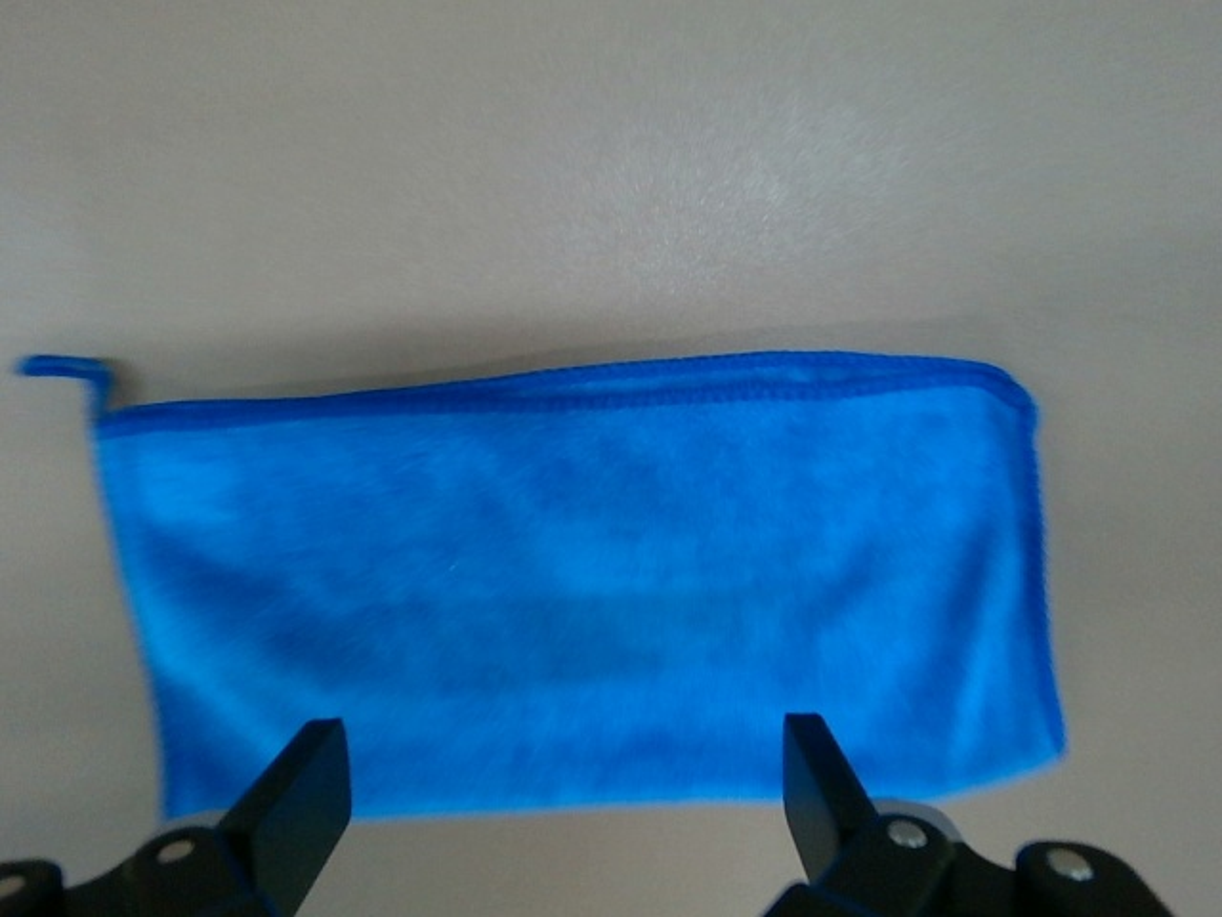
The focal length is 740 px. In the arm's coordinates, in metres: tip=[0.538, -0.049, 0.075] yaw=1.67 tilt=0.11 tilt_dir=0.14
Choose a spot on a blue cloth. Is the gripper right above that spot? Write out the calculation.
Blue cloth: pixel (562, 587)
Where the gripper would land: (578, 592)
Gap right in the picture ≈ -0.005 m
Gap up in the picture ≈ 0.001 m
Picture right, in the arm's axes = (cos(yaw), sin(yaw)) = (cos(1.67), sin(1.67)) = (-0.099, 0.995)
Picture up, in the arm's axes = (-sin(yaw), cos(yaw)) = (-0.995, -0.099)
Move = gap right * picture right + gap up * picture up = -0.005 * (-0.099, 0.995) + 0.001 * (-0.995, -0.099) = (-0.001, -0.005) m
New position = tip + move = (0.538, -0.049) + (-0.001, -0.005) = (0.537, -0.054) m
Length of the move = sqrt((-0.001)^2 + (-0.005)^2) = 0.005 m
Lined up (within 0.02 m)? 0.005 < 0.02, so yes
